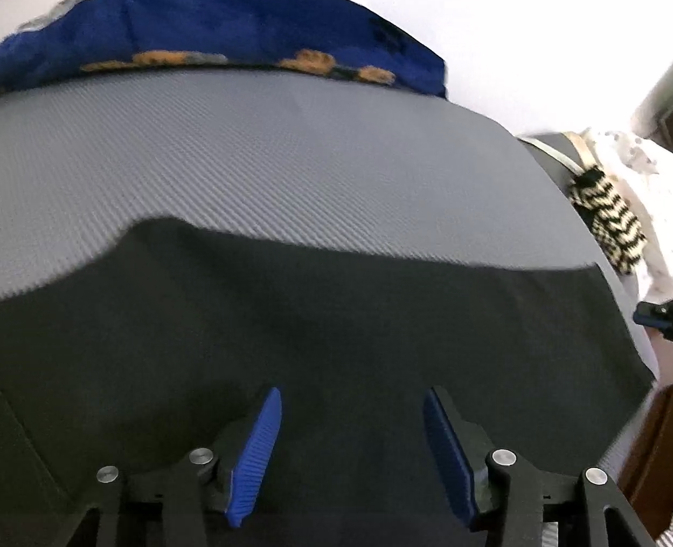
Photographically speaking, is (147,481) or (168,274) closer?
(147,481)

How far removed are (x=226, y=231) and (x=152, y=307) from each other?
2.75 inches

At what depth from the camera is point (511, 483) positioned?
5.9 centimetres

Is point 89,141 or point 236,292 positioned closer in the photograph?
point 236,292

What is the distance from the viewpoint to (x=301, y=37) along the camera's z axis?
13.45 inches

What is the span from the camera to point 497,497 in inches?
2.36

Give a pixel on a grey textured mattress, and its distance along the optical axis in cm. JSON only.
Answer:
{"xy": [242, 145], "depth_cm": 27.2}

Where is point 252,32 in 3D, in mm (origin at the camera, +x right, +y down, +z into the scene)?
(-99, -288, 311)

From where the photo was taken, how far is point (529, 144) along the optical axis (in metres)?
0.717

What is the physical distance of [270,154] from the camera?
276mm

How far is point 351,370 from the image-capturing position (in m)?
0.178

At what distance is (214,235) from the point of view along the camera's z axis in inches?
7.88

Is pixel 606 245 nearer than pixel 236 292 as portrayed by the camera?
No

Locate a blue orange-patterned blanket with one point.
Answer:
[199,32]

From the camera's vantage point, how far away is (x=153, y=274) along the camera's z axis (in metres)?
0.172

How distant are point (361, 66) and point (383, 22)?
3.09 inches

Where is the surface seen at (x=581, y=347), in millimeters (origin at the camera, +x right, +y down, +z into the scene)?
(242, 66, 259)

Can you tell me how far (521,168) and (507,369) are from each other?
1.446 ft

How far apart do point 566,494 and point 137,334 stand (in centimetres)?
18.8
